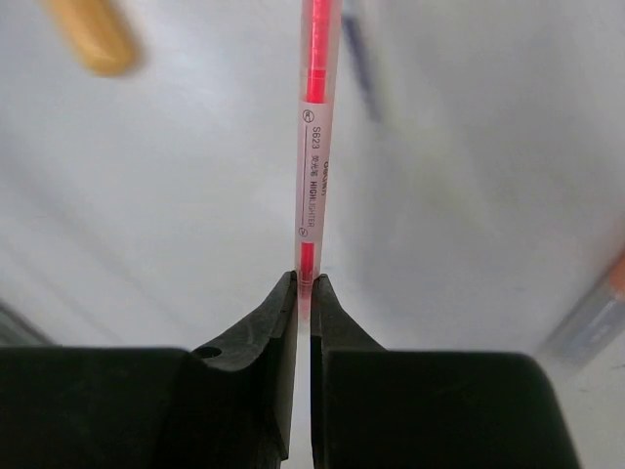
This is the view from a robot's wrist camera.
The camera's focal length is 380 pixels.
[INFO] farther one between the spot at 262,318 and the spot at 185,281: The spot at 185,281
[INFO] distance camera to the spot at 520,398: 3.1 cm
[INFO] closer to viewer the spot at 350,50 vs the spot at 187,339: The spot at 350,50
[INFO] the spot at 385,129 camera depth: 18.0 cm
[INFO] the spot at 510,442 distance from lens: 2.9 cm
[INFO] range the spot at 510,442 to the spot at 185,281: 25.4 cm
